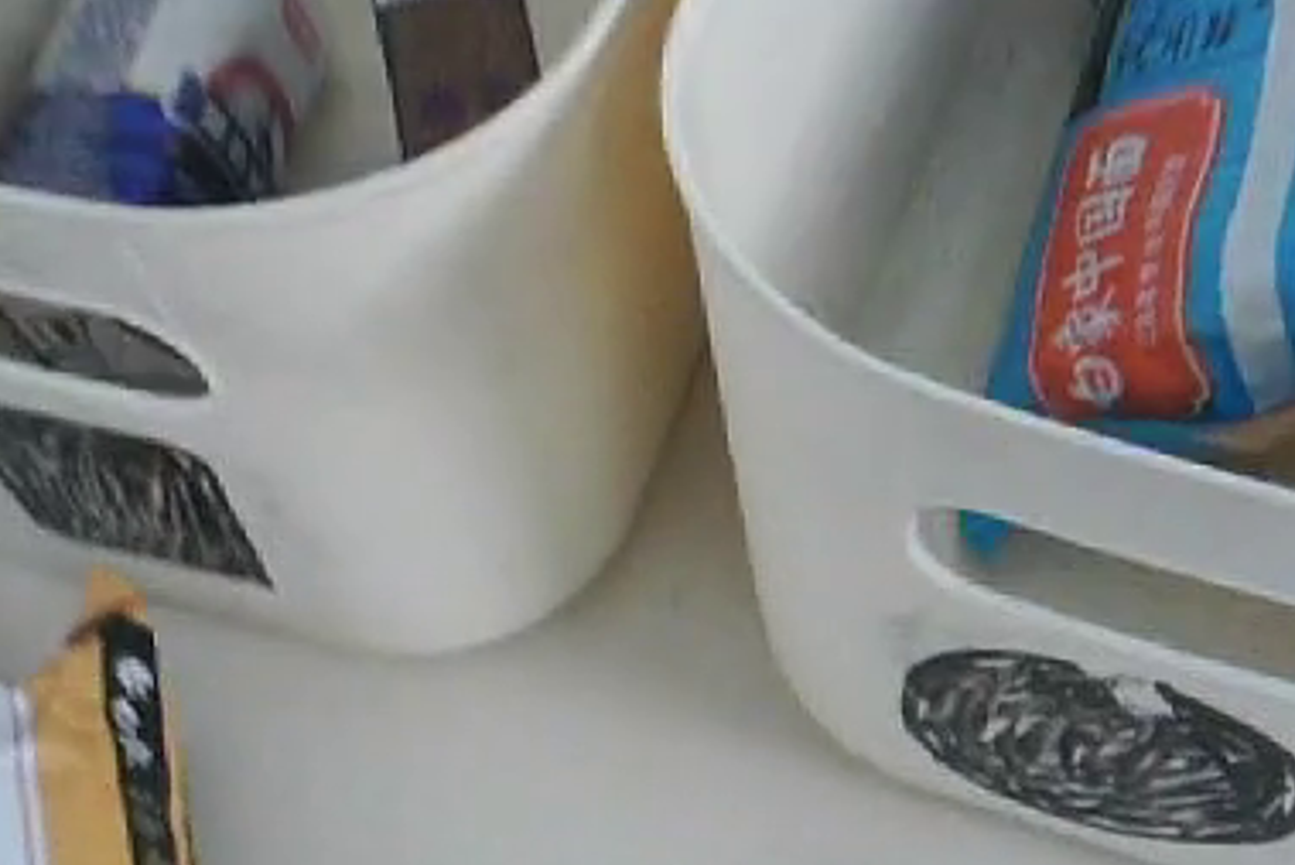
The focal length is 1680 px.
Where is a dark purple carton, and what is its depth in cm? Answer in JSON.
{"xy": [456, 46], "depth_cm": 34.8}
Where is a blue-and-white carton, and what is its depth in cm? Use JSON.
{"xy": [172, 39], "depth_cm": 36.7}
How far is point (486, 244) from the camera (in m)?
0.24
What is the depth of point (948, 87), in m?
0.40
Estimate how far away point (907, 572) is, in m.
0.24
